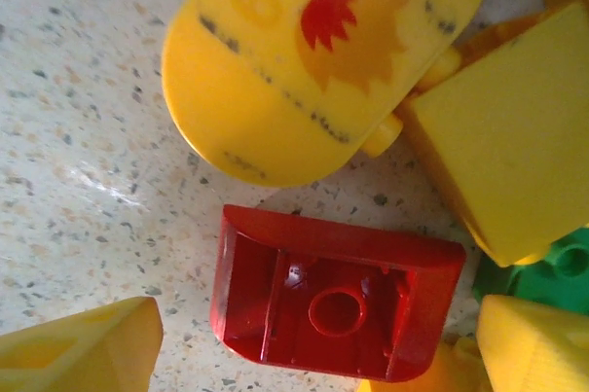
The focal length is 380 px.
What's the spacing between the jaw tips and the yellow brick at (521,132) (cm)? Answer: Approx. 6.1 cm
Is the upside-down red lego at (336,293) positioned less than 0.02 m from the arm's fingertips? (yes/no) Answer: Yes
